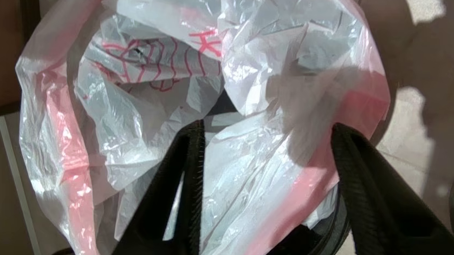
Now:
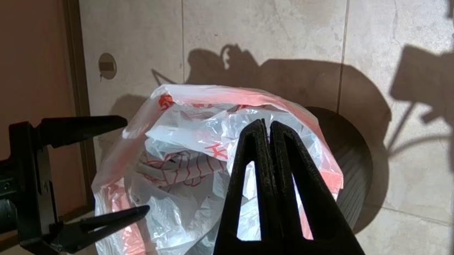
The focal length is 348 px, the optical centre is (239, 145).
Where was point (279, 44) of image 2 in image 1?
out of view
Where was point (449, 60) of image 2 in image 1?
out of view
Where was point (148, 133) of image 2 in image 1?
[106, 2]
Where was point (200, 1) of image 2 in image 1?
out of view
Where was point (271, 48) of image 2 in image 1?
out of view
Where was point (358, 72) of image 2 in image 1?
out of view
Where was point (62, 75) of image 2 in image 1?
out of view
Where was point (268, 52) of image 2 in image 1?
out of view
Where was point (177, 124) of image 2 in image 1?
out of view
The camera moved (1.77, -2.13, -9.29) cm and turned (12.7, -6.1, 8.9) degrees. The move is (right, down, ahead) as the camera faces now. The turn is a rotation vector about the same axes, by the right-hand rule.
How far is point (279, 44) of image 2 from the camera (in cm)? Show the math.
Match in image 1: out of view, so can't triangulate
Depth by eye ≈ 56.7 cm
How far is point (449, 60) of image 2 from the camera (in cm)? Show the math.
Match in image 1: out of view, so can't triangulate
Depth by eye ≈ 44.4 cm
